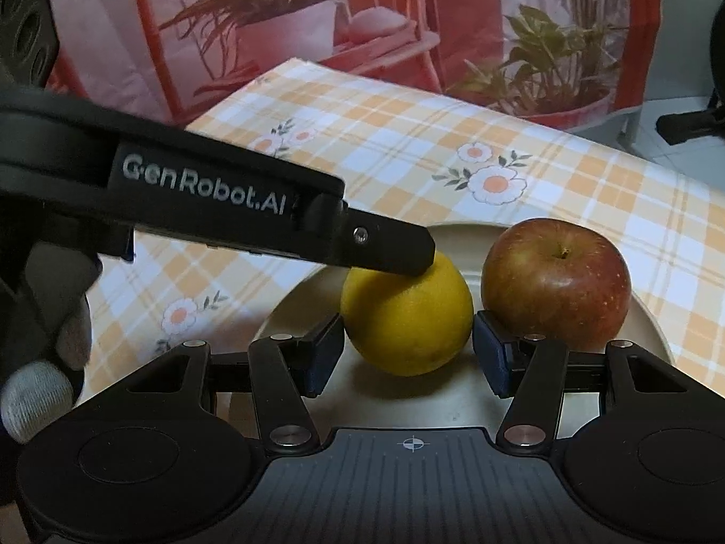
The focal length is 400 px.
farthest of the lemon at (407, 325) and the beige plate at (454, 395): The beige plate.
width of the lemon at (407, 325): 0.046 m.
depth reading for the dark red apple at (555, 280): 0.143 m.
